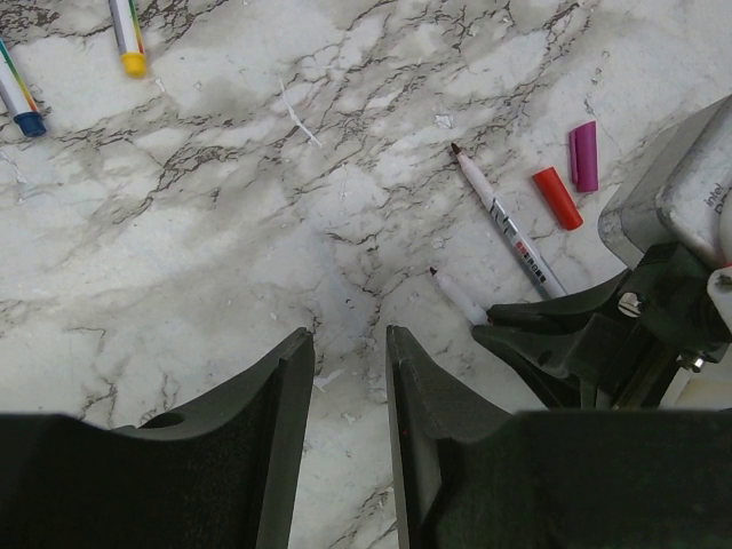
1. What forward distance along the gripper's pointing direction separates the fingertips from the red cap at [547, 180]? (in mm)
Around 130 mm
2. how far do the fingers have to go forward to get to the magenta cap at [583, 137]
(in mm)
Around 154 mm
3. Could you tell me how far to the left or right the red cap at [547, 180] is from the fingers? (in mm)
Right 112 mm
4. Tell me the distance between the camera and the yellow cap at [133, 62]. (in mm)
Around 200 mm
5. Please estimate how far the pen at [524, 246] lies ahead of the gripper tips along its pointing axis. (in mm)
Around 98 mm
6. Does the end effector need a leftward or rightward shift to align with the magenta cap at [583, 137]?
Right
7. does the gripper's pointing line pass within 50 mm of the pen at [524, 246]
No
